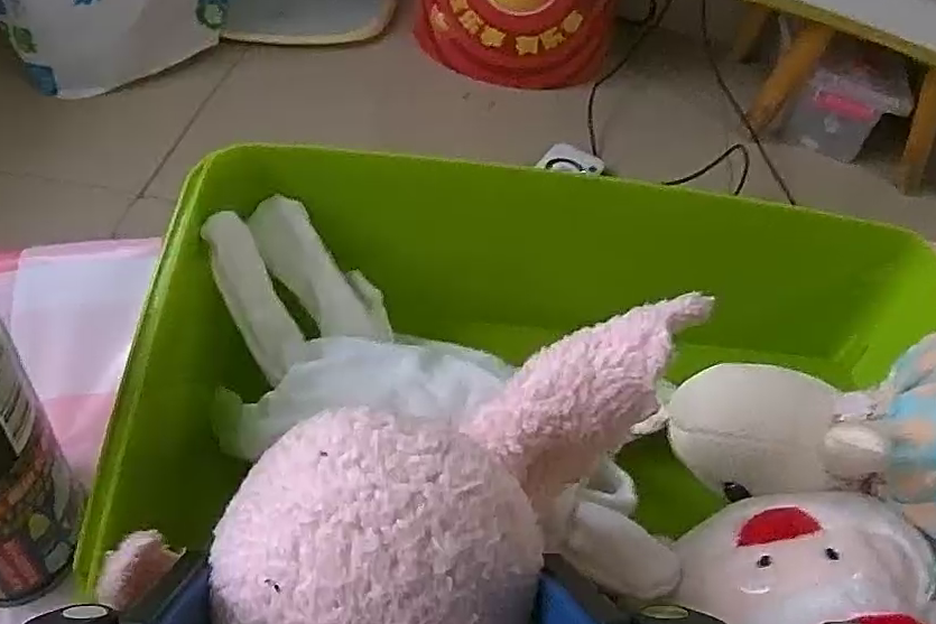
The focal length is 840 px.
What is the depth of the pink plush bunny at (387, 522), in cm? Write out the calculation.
Actual span ≈ 5.0 cm
Endpoints: (260, 459), (531, 594)
Apparent span = √((531 − 260)² + (594 − 459)²) = 303 px
Distance = focal length × actual span / apparent span = 840 × 5.0 / 303 = 13.9 cm
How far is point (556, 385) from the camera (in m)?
0.16
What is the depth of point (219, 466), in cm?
22.9
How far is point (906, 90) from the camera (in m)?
0.81
